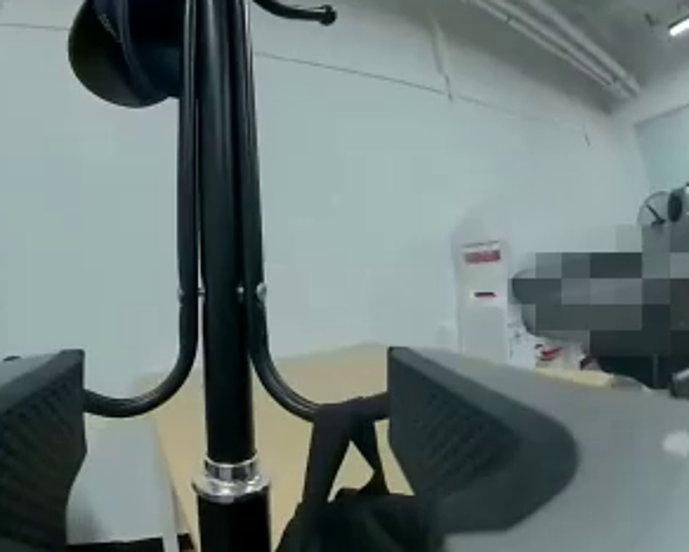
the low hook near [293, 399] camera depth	0.21 m
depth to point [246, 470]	0.21 m
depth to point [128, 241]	1.07 m
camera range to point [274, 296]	1.39 m
